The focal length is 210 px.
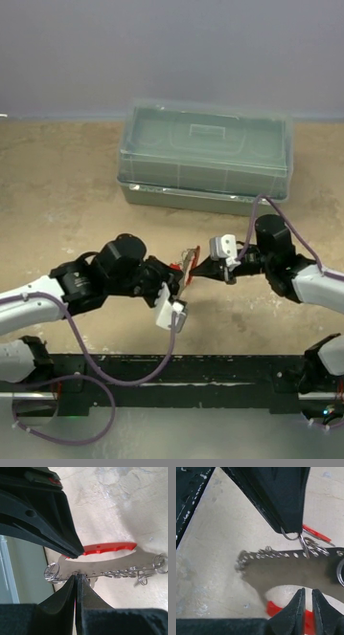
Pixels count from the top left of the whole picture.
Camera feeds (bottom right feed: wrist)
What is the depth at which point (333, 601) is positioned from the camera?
0.237 m

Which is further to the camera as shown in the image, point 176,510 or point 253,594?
point 176,510

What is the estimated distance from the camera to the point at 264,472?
10.9 cm

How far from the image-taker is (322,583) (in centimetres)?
24.8

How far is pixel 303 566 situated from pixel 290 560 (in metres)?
0.018

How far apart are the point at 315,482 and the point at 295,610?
0.287m

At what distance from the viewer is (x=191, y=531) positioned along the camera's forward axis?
29.3cm

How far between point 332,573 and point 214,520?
17.3 cm

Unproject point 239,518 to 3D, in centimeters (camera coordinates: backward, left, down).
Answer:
(-30.1, 2.6, -4.4)

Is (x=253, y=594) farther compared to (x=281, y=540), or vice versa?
(x=281, y=540)

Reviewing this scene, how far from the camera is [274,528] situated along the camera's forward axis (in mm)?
133

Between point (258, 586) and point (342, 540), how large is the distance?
0.131 m

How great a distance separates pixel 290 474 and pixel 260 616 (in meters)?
0.164

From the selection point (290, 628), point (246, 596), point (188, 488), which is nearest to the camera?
point (290, 628)

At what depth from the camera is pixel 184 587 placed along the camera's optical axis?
0.256 m

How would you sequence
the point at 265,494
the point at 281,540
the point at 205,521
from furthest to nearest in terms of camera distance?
the point at 205,521 > the point at 281,540 > the point at 265,494

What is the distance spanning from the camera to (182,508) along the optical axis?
0.310 metres

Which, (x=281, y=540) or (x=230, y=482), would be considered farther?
(x=230, y=482)

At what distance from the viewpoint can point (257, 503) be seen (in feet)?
0.408

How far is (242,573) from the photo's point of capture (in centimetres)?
26.0

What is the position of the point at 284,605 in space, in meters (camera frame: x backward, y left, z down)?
(-0.106, -0.013, 0.027)

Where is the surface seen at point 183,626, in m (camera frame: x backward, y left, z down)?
(-0.038, 0.012, 0.012)

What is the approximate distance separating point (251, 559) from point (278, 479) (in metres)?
0.163
